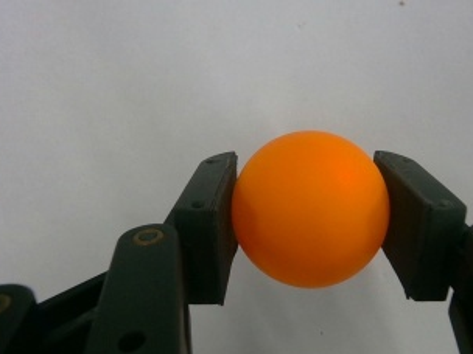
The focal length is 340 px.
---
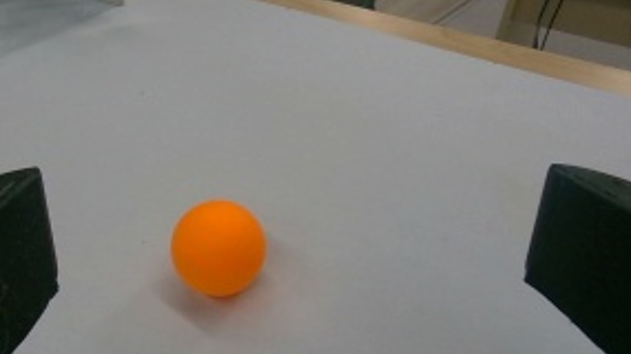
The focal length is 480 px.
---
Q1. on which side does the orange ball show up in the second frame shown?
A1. Left.

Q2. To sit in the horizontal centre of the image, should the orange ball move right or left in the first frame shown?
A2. Left.

